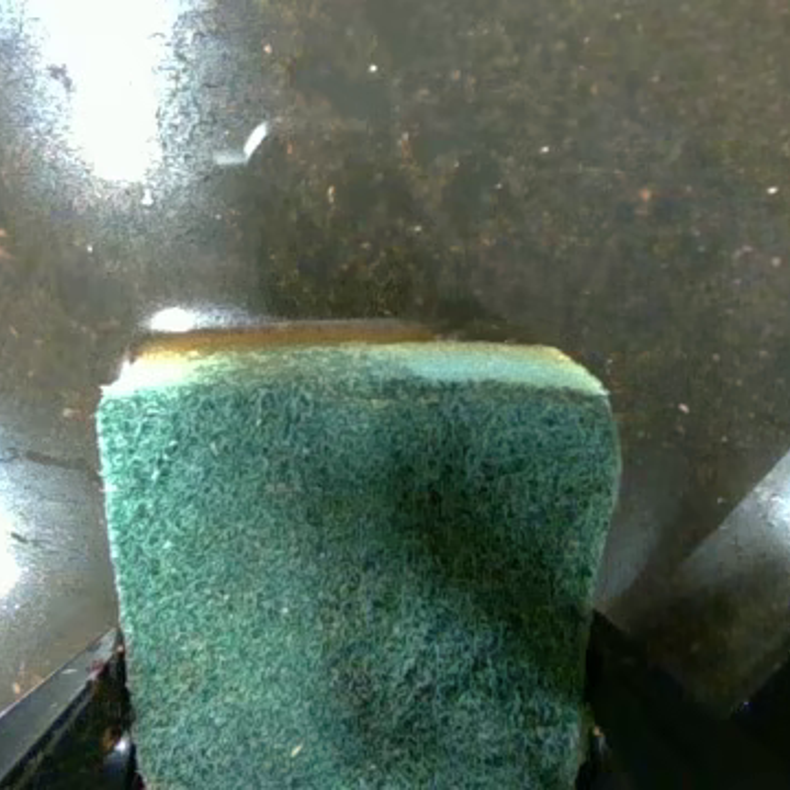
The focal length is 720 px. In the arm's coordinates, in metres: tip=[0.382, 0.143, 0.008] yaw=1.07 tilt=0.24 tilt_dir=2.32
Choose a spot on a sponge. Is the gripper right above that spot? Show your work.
Sponge: at (356, 547)
Spot straight below the gripper: (361, 648)
Error right in the image ≈ -0.002 m
Error up in the image ≈ 0.022 m
Image right, in the arm's axes = (cos(yaw), sin(yaw)) = (cos(1.07), sin(1.07)) = (0.480, 0.877)
Image up, in the arm's axes = (-sin(yaw), cos(yaw)) = (-0.877, 0.480)
Move = error right × image right + error up × image up = -0.002 × (0.480, 0.877) + 0.022 × (-0.877, 0.480) = (-0.020, 0.009) m
Goal = tip + move = (0.382, 0.143) + (-0.020, 0.009) = (0.362, 0.152) m
Length of the move = √((-0.020)² + 0.009²) = 0.022 m
Lined up (within 0.02 m)? 0.022 ≥ 0.02, so no
